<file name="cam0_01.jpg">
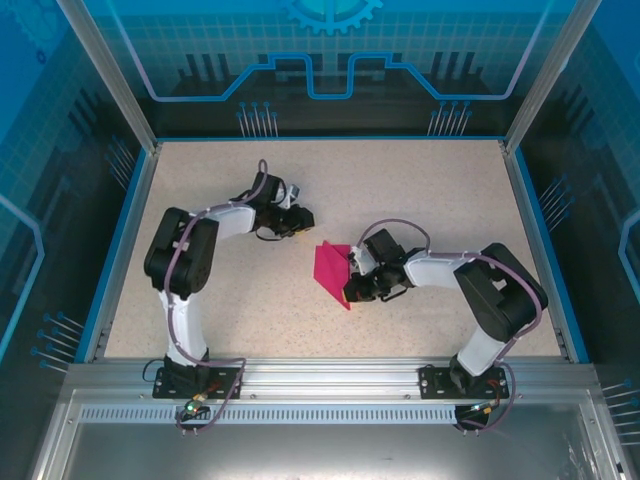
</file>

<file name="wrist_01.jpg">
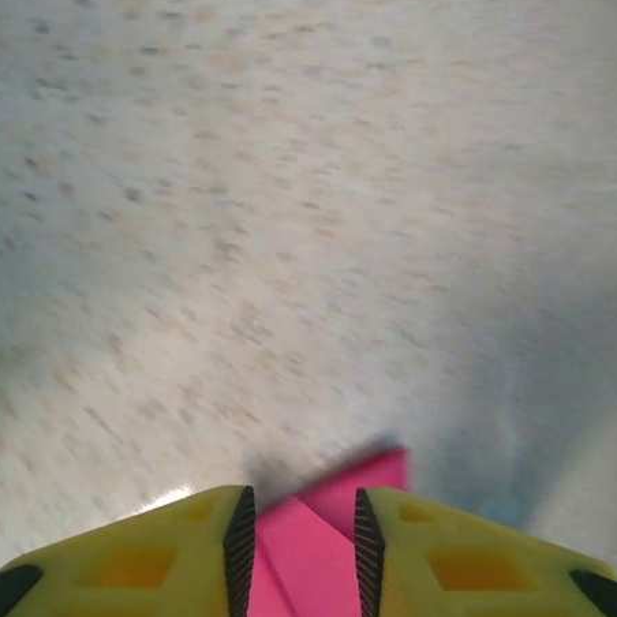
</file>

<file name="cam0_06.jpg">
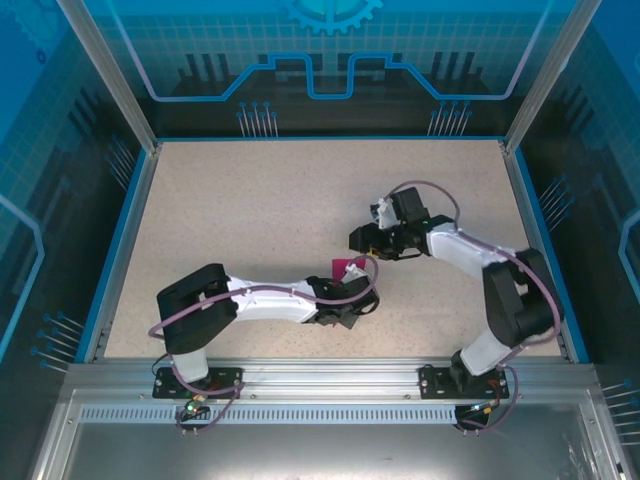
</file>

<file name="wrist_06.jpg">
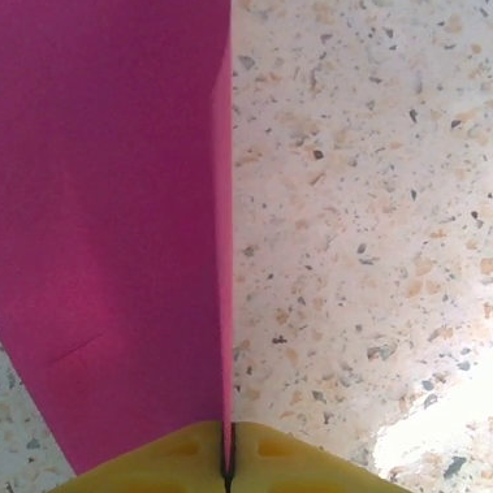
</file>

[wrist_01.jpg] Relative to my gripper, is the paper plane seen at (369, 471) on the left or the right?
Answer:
right
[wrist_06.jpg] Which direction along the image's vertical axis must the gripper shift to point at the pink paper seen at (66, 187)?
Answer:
up
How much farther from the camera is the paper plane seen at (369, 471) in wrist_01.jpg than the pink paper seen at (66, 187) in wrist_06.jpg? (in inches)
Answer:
3.3 inches
